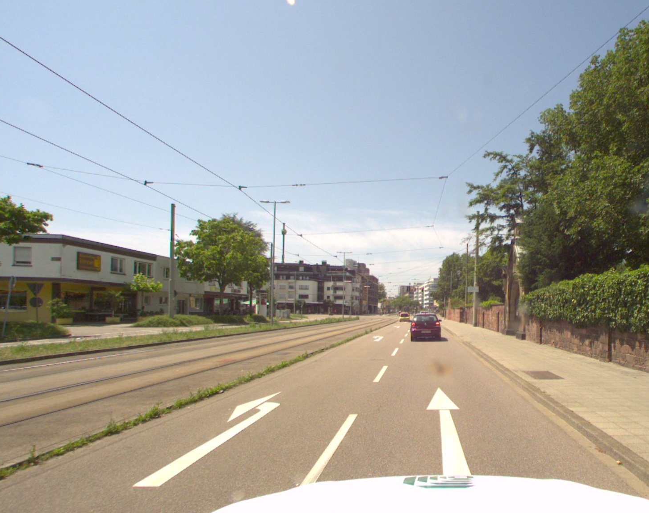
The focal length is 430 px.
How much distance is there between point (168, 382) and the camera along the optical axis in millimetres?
10093

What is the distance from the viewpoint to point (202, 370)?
1195cm

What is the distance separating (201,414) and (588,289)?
10155 mm

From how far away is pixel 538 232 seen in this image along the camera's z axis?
57.1 ft

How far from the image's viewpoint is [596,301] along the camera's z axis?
10.4m

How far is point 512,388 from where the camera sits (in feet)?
24.7

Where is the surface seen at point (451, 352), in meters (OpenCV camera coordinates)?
(4.65, 3.41, 15.00)

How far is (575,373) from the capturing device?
836 centimetres

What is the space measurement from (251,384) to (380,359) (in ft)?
17.0

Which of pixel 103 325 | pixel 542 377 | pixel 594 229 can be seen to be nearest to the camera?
pixel 542 377

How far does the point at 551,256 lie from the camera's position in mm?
16729

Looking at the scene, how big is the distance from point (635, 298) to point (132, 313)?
50.9 metres

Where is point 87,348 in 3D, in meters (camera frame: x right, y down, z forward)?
(-7.48, 3.11, 16.41)

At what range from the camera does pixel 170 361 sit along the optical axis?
1395 cm

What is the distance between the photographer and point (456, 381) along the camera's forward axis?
857 cm

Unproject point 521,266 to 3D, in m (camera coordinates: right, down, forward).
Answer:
(8.95, 0.35, 18.35)

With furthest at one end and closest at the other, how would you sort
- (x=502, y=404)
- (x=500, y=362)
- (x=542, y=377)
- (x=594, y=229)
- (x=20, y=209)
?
(x=20, y=209) > (x=594, y=229) > (x=500, y=362) > (x=542, y=377) > (x=502, y=404)

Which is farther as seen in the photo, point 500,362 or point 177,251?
point 177,251

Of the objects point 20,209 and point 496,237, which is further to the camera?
point 20,209

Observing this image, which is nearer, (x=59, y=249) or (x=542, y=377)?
(x=542, y=377)

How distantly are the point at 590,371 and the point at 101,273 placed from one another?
43.6 meters

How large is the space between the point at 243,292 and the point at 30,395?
64634 millimetres

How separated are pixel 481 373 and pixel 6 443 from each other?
813 centimetres
